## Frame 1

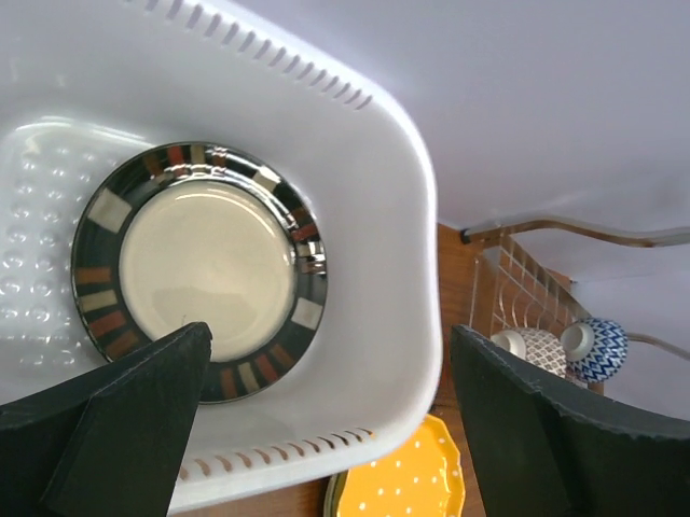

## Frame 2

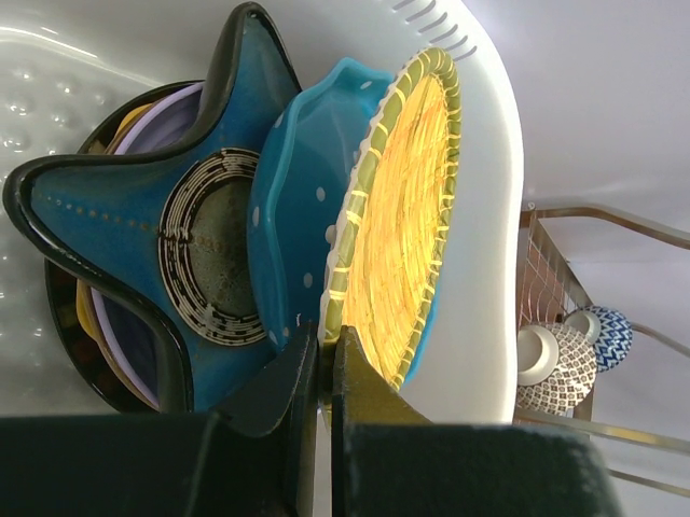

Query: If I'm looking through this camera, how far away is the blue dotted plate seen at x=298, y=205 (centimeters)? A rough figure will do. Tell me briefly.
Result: About 20 centimetres.
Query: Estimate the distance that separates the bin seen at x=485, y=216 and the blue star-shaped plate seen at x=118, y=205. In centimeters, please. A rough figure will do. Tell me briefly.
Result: About 24 centimetres apart.
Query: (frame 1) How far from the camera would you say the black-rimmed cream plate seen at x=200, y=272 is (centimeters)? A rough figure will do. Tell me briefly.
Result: 37 centimetres.
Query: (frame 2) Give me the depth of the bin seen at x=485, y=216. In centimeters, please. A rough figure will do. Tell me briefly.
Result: Estimated at 31 centimetres.
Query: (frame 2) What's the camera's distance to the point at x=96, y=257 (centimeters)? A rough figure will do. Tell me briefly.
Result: It's about 15 centimetres away.
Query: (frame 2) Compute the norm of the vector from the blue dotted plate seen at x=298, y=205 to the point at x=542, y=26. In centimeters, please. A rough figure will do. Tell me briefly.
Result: I'd say 19 centimetres.
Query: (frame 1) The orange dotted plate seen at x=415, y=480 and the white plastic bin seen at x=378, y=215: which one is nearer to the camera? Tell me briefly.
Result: Should be the white plastic bin.
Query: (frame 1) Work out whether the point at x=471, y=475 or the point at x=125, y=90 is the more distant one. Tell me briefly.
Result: That would be the point at x=471, y=475.
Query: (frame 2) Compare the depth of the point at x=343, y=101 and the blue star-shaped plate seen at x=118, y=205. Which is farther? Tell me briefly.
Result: I think the point at x=343, y=101.
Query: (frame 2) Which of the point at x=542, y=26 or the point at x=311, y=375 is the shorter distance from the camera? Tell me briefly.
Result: The point at x=311, y=375 sits closer.
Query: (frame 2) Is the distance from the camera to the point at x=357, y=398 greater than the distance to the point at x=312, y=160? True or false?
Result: false
